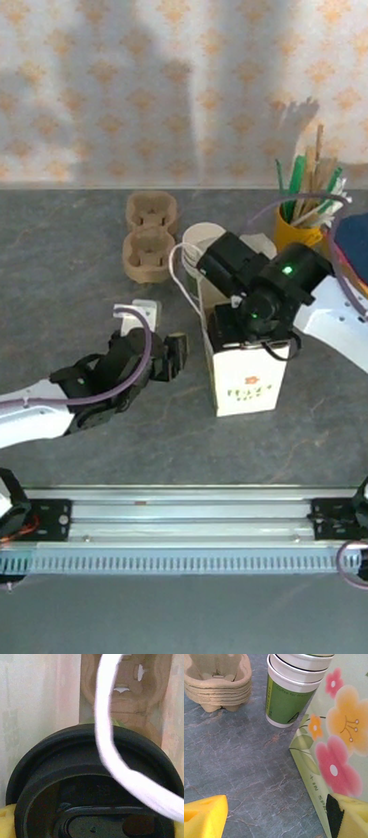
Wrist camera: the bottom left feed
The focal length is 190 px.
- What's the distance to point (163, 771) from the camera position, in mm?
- The camera sees point (163, 771) at a depth of 87 millimeters.
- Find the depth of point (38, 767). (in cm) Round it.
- The distance between the lens and point (38, 767) is 8 centimeters.
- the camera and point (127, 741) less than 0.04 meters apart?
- No.
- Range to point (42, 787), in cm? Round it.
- From the viewpoint of this photo, point (42, 787) is 7 centimeters away.
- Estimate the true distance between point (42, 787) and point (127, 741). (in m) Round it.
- Going straight from point (42, 787) to point (127, 741) covers 0.04 meters.
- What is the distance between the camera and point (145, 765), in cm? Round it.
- The camera sees point (145, 765) at a depth of 8 centimeters.
